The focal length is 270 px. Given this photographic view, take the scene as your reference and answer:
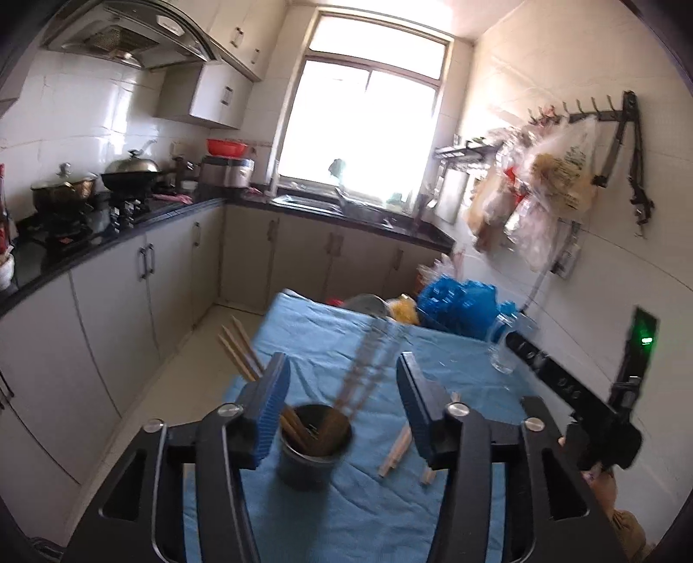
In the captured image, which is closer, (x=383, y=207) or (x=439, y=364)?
(x=439, y=364)

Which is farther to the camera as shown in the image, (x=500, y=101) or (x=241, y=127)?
(x=241, y=127)

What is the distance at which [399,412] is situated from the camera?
0.416m

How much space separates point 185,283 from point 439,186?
1721 millimetres

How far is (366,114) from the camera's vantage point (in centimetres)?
173.8

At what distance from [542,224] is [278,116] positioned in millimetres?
1873

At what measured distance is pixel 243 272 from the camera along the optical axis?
5.357 ft

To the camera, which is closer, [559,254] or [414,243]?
[559,254]

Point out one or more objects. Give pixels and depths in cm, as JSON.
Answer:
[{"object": "blue-covered table", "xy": [346, 511], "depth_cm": 23.8}, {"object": "dark cup", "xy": [314, 446], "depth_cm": 25.8}]

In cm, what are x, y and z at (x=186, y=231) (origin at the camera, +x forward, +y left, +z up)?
(108.4, 74.7, 27.3)

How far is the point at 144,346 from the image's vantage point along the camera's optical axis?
89.8 cm

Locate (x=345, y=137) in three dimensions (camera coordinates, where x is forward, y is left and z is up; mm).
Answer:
(1822, -11, 1179)

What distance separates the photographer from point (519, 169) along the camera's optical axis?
62.4 cm

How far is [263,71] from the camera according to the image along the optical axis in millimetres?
1446

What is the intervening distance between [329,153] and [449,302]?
1561mm

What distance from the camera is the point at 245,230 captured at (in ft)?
4.967

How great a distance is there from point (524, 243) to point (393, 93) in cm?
167.9

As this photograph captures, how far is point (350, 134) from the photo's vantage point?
1.812 metres
